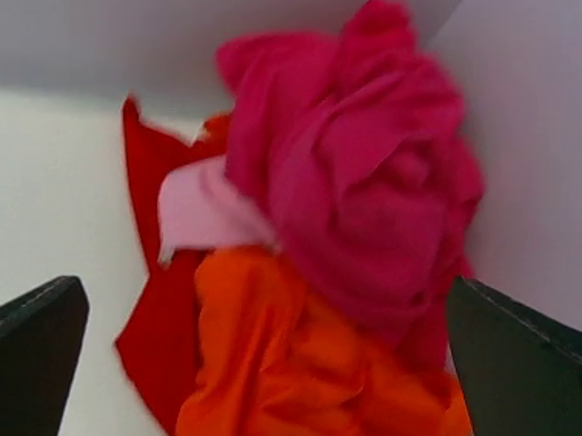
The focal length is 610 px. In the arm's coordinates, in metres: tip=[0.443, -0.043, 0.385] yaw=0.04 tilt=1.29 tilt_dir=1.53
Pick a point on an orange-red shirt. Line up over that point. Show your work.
Orange-red shirt: at (290, 432)
Going straight down, the gripper lands at: (143, 421)
Gap right in the picture: about 0.103 m
Gap up in the picture: about -0.012 m
Picture right, in the arm's axes = (cos(yaw), sin(yaw)) = (cos(0.04), sin(0.04)) = (0.999, 0.040)
Picture up, in the arm's axes = (-sin(yaw), cos(yaw)) = (-0.040, 0.999)
Move = gap right * picture right + gap up * picture up = 0.103 * (0.999, 0.040) + (-0.012) * (-0.040, 0.999) = (0.103, -0.008) m
Goal = tip + move = (0.443, -0.043) + (0.103, -0.008) = (0.546, -0.051) m
Length of the move = sqrt(0.103^2 + (-0.008)^2) = 0.103 m
Lined up already (within 0.02 m)? 0.103 >= 0.02, so no
